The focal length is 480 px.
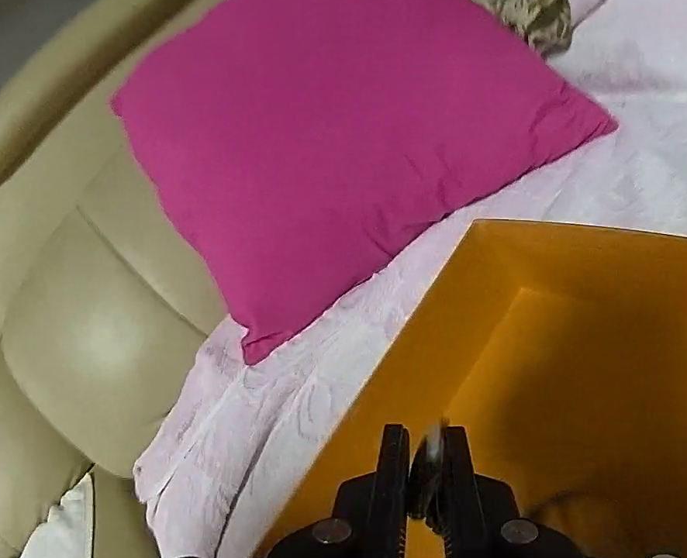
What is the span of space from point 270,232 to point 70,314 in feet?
0.941

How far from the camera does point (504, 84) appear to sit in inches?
14.04

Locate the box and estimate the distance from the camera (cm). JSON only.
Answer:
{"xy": [643, 249], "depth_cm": 17.8}

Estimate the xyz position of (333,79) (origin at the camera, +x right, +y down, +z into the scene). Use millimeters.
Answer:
(-12, -169, 381)

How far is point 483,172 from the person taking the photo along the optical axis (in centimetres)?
35.7

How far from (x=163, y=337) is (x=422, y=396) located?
33.8 cm

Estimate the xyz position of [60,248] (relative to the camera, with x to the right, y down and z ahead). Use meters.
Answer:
(-0.349, -0.043, 0.511)

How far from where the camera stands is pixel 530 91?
0.354 metres

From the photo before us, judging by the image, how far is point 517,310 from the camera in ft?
0.875

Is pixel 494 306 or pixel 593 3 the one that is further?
pixel 593 3

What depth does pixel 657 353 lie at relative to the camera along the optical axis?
19.0cm

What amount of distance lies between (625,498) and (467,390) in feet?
0.362

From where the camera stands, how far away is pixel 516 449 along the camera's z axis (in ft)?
0.689

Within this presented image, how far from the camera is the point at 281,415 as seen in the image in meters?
0.353

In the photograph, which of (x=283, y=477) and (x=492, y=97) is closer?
(x=283, y=477)

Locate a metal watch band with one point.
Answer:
(427,470)

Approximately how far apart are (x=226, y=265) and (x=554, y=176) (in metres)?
0.279

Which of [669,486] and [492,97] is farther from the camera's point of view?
[492,97]

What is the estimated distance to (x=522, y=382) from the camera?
23.5 centimetres
